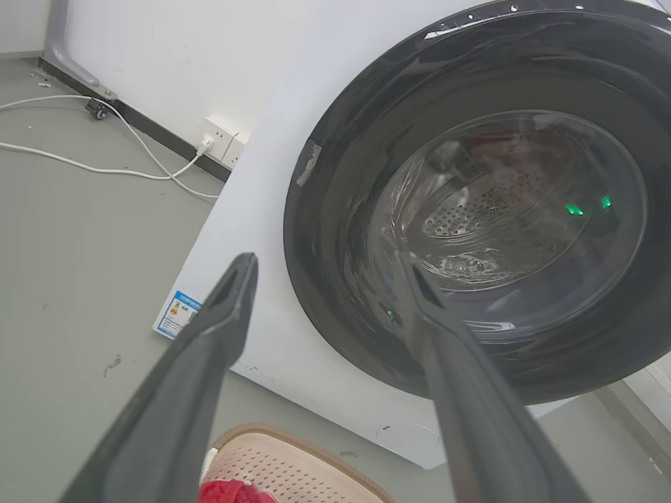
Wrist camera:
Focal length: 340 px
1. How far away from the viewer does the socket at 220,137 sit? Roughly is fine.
1009 mm.
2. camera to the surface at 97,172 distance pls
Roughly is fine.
824 mm.
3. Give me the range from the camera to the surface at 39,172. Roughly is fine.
724 mm.
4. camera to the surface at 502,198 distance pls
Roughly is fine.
432 mm.
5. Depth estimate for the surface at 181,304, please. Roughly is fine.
540 mm.
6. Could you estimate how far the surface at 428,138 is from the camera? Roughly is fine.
349 mm.
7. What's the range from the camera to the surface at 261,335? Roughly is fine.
553 mm.
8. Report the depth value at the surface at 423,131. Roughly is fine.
341 mm.
